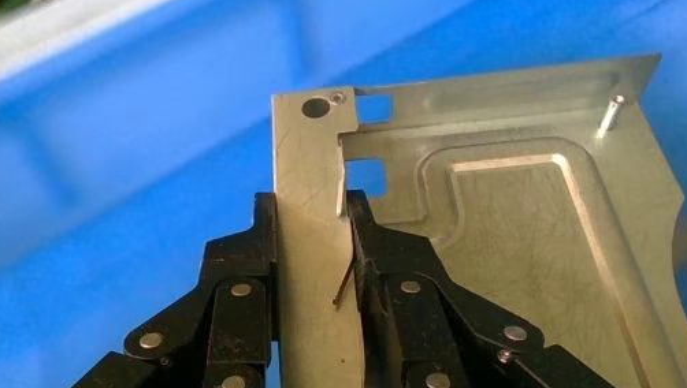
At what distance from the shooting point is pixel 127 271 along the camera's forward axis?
0.797ft

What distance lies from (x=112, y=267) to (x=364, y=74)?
15.1 cm

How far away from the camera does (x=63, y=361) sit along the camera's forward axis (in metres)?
0.222

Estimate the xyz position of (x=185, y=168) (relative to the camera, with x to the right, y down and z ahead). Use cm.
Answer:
(-7.3, -1.2, 27.0)

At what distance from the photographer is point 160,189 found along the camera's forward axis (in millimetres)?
264

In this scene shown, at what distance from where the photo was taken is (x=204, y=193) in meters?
0.263

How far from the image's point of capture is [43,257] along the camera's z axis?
247 mm

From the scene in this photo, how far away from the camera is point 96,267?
0.244 metres

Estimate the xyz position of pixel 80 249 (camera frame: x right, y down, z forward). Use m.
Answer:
(-0.116, 0.024, 0.249)

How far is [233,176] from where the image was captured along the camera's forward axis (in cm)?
26.8

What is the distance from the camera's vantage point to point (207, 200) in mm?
261

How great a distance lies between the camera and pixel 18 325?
23.0 centimetres

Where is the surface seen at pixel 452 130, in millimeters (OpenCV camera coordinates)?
(36, -21, 206)
